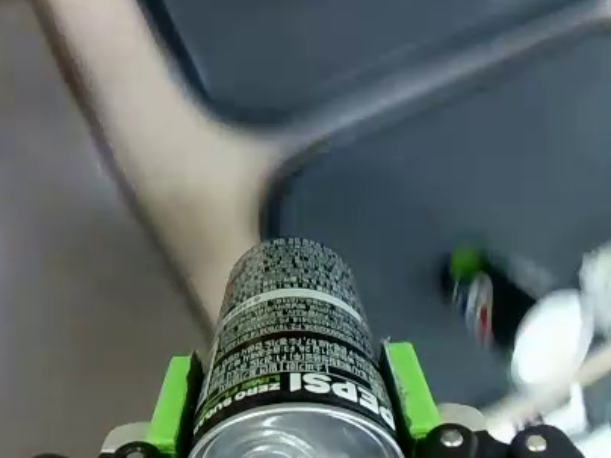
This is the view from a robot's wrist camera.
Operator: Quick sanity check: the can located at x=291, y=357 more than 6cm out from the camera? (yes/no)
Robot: yes
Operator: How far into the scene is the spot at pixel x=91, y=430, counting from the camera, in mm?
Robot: 382mm
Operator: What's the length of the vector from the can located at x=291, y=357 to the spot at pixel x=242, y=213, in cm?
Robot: 21.7cm
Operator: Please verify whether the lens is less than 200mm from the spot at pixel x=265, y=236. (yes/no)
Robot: no
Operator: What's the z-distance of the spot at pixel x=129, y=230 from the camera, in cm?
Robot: 34.0cm
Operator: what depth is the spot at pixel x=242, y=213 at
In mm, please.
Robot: 350mm
